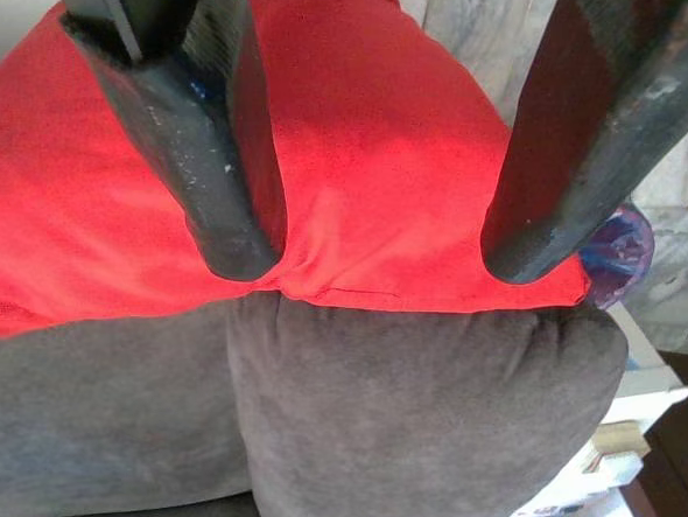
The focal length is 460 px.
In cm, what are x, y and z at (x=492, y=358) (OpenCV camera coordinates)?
(8.4, 5.7, 25.6)

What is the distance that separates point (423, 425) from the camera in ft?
0.868

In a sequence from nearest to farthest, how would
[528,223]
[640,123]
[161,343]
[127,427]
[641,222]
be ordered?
[640,123] < [528,223] < [161,343] < [127,427] < [641,222]

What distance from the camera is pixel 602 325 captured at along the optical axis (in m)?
0.273

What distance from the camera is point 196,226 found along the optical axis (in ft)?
0.243

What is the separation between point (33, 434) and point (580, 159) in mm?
524

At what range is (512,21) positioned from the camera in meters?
0.649

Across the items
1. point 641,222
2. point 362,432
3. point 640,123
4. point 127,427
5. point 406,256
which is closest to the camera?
point 640,123

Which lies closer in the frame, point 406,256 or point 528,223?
point 528,223

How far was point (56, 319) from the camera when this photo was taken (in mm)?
248

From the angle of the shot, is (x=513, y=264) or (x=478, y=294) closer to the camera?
(x=513, y=264)

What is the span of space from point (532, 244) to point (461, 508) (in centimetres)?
31.3

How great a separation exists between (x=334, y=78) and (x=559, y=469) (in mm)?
306

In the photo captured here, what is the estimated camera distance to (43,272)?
0.205 metres

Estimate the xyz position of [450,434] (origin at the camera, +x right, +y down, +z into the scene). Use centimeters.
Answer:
(6.3, 10.4, 26.6)

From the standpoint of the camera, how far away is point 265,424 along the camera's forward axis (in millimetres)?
332

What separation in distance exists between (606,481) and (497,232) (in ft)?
3.210

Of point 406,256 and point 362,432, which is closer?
point 406,256

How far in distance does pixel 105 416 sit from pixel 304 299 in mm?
286

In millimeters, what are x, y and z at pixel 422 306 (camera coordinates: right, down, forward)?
(44, 27, 255)

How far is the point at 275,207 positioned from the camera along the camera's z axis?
0.089 meters

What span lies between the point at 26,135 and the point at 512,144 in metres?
0.208

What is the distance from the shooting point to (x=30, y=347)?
358 millimetres
